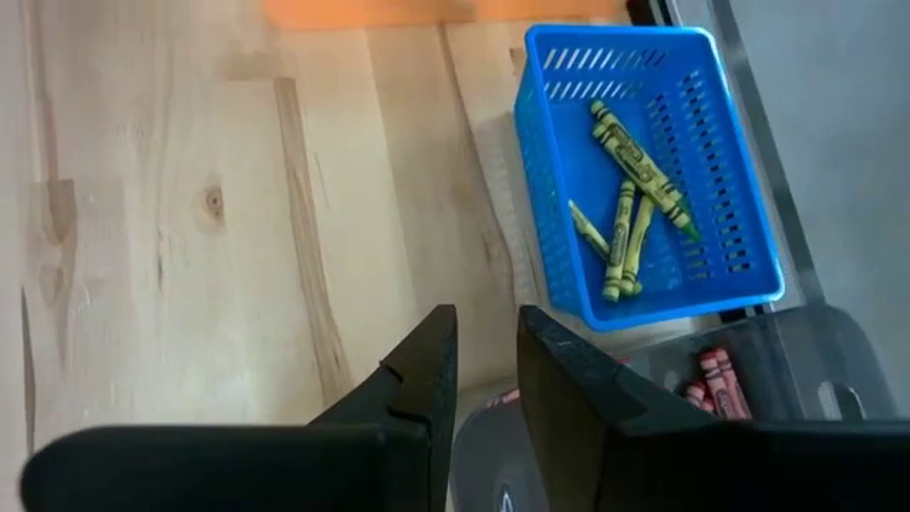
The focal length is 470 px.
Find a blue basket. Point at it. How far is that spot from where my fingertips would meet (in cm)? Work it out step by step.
Where the fingertips would meet: pixel (497, 331), depth ≈ 10.9 cm
Blue basket: pixel (643, 68), depth ≈ 27.0 cm
Ahead = object depth - fingertip depth = 27.0 - 10.9 = 16.1 cm
Right of the fingertips ≈ 10.2 cm
Down from the fingertips ≈ -12.6 cm
Straight-line distance = sqrt(ahead^2 + right^2 + down^2) = sqrt(16.1^2 + 10.2^2 + (-12.6)^2) = 22.8 cm
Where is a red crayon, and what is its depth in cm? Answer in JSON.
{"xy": [721, 356], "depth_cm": 26.5}
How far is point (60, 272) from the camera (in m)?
0.21
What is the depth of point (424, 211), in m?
0.26
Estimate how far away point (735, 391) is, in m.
0.26
